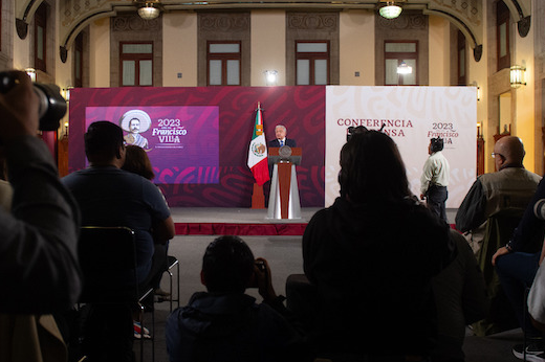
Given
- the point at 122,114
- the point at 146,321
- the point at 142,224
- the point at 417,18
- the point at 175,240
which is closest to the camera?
the point at 142,224

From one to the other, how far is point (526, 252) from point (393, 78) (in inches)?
434

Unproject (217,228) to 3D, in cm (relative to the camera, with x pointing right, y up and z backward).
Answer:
(-71, -61, -670)

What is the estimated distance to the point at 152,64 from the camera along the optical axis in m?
13.1

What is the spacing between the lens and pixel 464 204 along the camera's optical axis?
3.02 meters

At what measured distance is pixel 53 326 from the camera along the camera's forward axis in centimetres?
116

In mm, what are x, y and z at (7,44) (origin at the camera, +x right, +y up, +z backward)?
(-4982, 2580, -9779)

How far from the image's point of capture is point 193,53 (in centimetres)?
1293

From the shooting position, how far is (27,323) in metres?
1.05

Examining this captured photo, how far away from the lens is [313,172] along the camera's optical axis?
30.6 feet

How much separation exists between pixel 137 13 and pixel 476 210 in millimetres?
12048

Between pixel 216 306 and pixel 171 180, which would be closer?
pixel 216 306

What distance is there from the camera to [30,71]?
9832 mm

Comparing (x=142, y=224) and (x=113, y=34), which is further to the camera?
(x=113, y=34)

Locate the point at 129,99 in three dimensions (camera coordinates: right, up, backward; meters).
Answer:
(-2.61, 1.49, -9.46)

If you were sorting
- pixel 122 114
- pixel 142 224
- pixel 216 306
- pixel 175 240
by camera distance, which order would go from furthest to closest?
pixel 122 114 → pixel 175 240 → pixel 142 224 → pixel 216 306

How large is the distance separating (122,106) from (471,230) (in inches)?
297

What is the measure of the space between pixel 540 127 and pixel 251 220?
19.3 feet

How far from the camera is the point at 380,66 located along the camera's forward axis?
41.9 ft

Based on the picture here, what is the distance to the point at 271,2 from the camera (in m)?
12.2

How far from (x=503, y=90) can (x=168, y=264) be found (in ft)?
32.2

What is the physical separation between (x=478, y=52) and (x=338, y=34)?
11.1ft

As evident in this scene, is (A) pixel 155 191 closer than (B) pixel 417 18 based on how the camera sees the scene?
Yes
